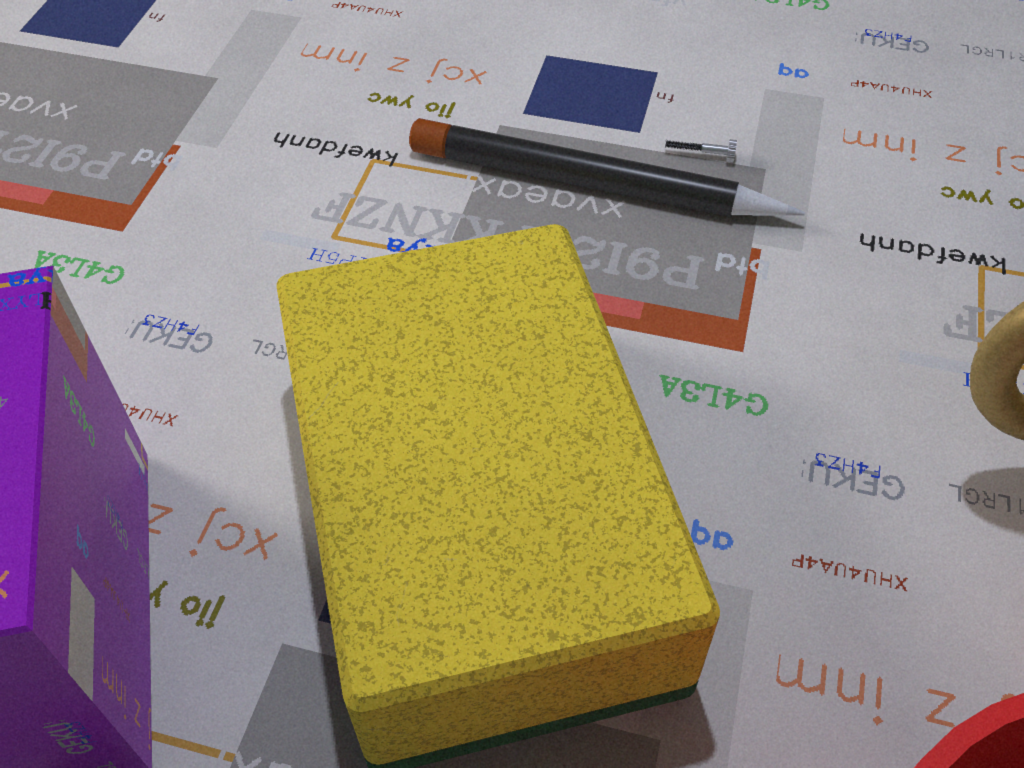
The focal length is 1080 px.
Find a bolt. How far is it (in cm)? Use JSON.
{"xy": [706, 148], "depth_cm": 34.4}
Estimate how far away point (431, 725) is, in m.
0.213
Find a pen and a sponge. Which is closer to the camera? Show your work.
Pen: at (592, 170), depth ≈ 33.1 cm
Sponge: at (486, 500), depth ≈ 22.5 cm
Compare the depths: 22.5 < 33.1
Answer: sponge
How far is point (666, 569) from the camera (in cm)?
21.5
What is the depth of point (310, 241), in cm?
32.7
